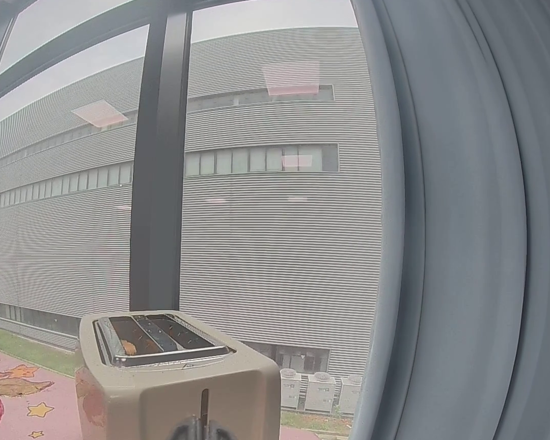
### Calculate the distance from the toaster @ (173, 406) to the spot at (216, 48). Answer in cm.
96.3

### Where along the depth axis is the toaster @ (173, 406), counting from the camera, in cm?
10.4

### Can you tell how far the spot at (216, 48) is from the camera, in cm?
80.1

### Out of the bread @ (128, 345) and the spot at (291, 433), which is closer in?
bread @ (128, 345)

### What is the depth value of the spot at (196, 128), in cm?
74.4

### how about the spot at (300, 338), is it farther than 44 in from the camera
No.

